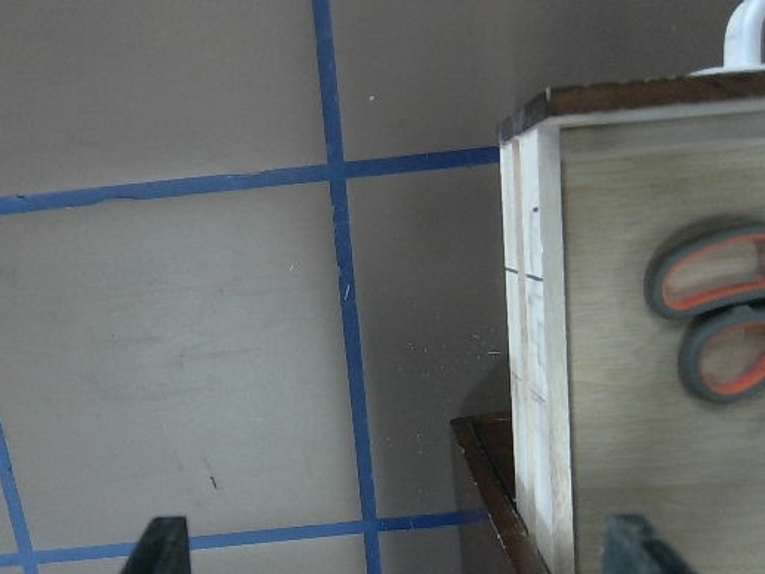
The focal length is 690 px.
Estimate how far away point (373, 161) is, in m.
0.412
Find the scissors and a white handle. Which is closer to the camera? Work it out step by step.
Scissors: pixel (737, 280), depth ≈ 31.3 cm
White handle: pixel (743, 30), depth ≈ 25.6 cm
Compare the depths: 25.6 < 31.3
Closer: white handle
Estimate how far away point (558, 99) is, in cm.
23.3
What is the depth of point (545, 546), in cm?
29.3
